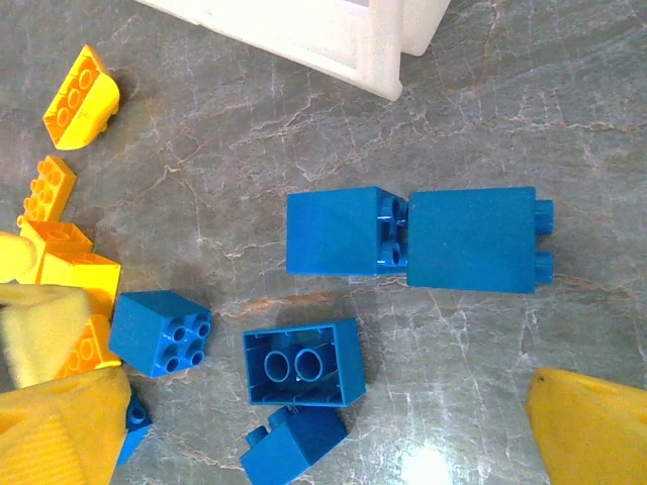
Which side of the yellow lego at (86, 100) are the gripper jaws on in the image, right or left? Right.
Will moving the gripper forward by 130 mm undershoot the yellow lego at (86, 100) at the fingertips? Yes.
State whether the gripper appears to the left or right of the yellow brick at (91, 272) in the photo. Right.
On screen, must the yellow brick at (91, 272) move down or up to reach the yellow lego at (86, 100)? Up.
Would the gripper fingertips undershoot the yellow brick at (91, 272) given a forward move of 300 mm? No.
